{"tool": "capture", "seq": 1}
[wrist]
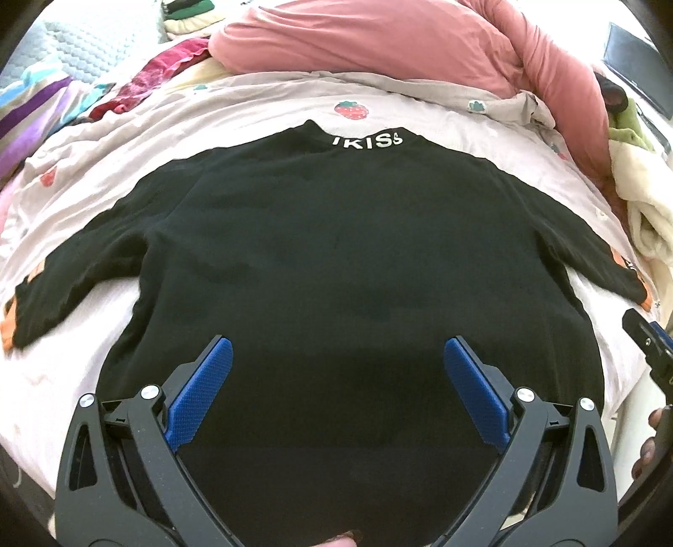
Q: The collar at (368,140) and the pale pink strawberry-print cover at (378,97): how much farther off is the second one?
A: approximately 106 mm
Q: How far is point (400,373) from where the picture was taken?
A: approximately 143 mm
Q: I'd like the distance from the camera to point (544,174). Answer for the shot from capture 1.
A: approximately 320 mm
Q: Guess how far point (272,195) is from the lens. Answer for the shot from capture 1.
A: approximately 229 mm
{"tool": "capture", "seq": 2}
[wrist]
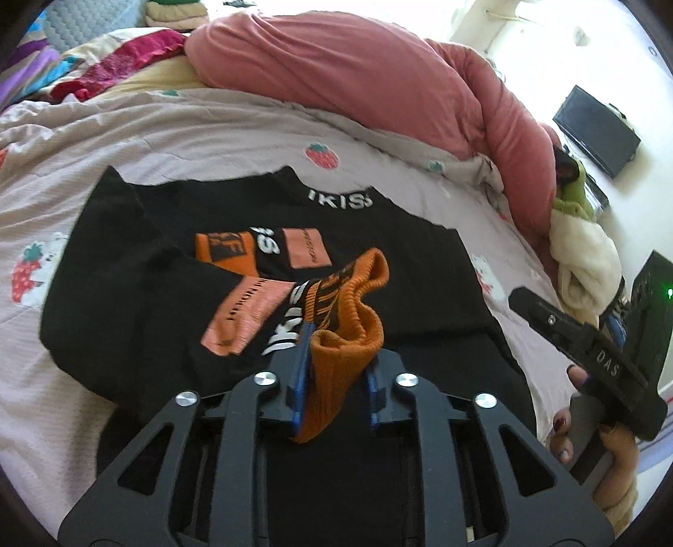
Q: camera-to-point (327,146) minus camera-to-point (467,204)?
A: approximately -97 mm
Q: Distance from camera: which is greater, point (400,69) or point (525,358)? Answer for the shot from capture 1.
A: point (400,69)
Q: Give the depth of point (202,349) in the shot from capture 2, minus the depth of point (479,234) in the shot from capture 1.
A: -80 mm
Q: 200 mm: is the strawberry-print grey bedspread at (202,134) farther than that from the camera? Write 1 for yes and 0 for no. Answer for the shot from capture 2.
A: 1
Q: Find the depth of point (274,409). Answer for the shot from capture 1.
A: approximately 123 mm
